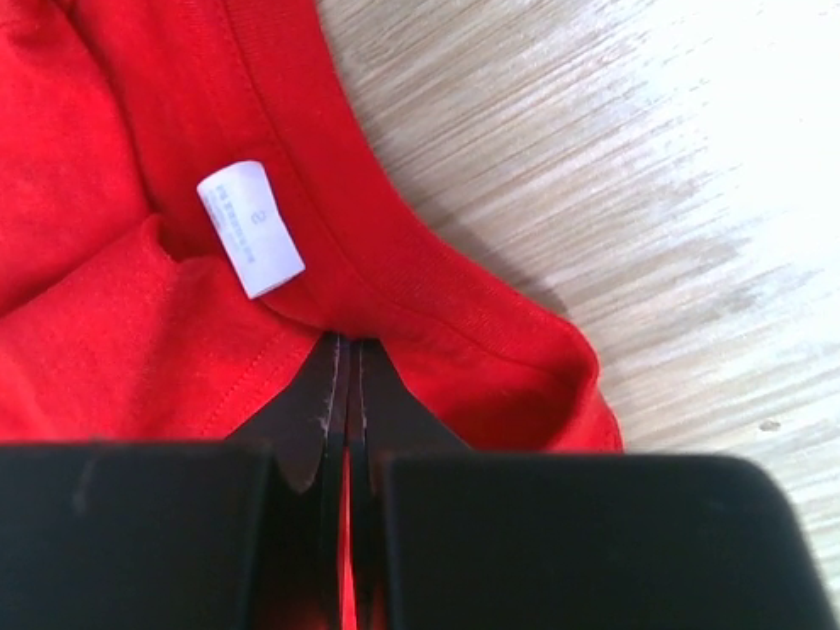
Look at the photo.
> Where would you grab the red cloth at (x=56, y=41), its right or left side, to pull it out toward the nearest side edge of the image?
Left
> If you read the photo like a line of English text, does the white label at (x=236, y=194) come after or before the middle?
Before
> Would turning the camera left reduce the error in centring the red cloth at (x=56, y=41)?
Yes
